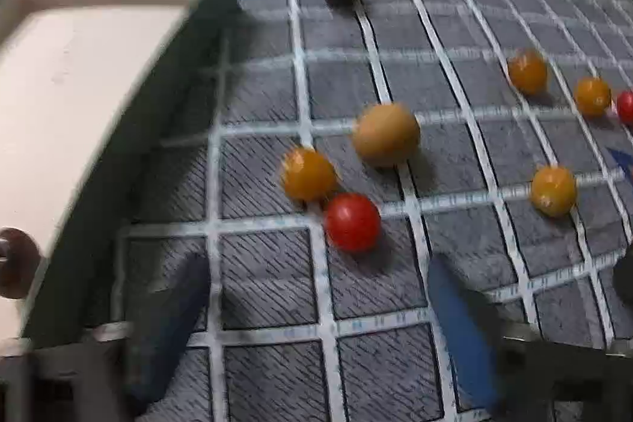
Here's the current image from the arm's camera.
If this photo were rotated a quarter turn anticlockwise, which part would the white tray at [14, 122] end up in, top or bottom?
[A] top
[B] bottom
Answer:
[B] bottom
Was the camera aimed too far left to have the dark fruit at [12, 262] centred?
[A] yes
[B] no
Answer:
[B] no
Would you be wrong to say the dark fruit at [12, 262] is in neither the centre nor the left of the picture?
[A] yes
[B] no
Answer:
[A] yes
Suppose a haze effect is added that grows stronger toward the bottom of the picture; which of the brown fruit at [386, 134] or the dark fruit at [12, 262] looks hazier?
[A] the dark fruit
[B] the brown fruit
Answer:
[A] the dark fruit
